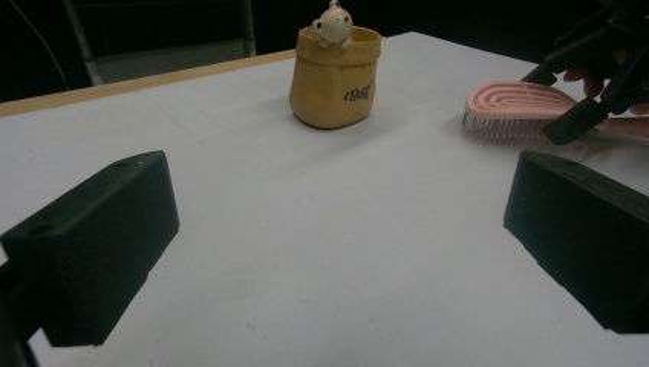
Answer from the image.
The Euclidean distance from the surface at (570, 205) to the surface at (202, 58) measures 184.8 cm.
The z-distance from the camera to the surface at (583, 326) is 16.1 cm.
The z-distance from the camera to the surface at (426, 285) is 17.6 cm.
